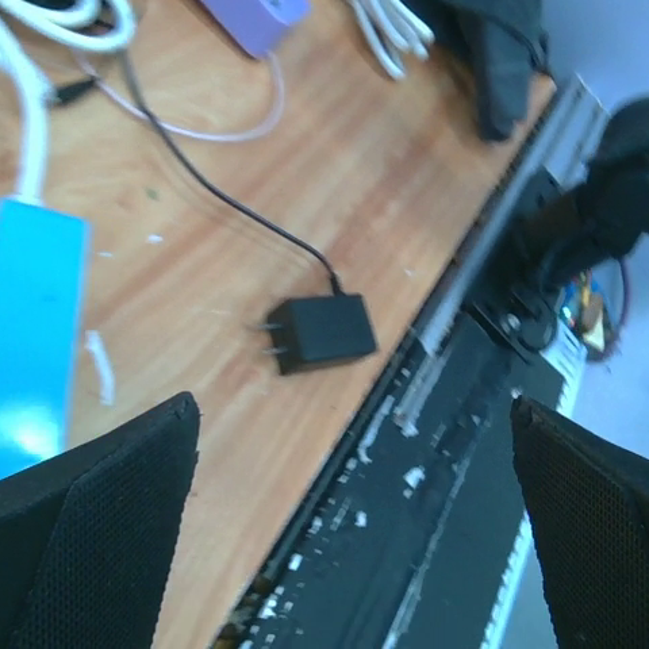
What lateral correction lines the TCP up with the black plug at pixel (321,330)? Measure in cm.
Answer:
1.8cm left, more or less.
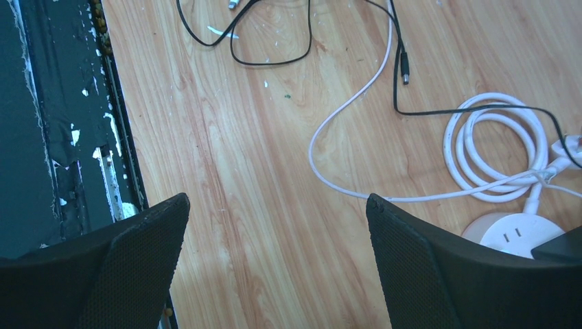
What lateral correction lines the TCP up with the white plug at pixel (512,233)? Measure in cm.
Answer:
20.6cm right, more or less.
